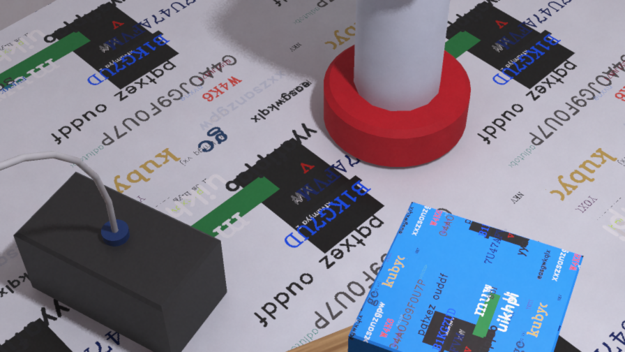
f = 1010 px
### is the spot at column 467, row 325 behind the spot at column 374, row 144 depth-wise
nope

### So how far away from us is the spot at column 501, row 78 in this picture?
72.2 centimeters

### If I'm looking through this camera, how far away is the spot at column 395, row 154?
65.3 centimeters

### Is the spot at column 196, row 342 nearer the camera than the spot at column 530, row 85 is?
yep

### What's the camera depth reading for the spot at column 551, row 28?
75.7 centimeters

### Between the spot at column 530, row 85 and the spot at column 395, row 154, how far is it?
13.0 centimeters

### Roughly how far is the spot at column 374, row 144 from the spot at column 501, row 78 in the actual scene?
12.9 centimeters

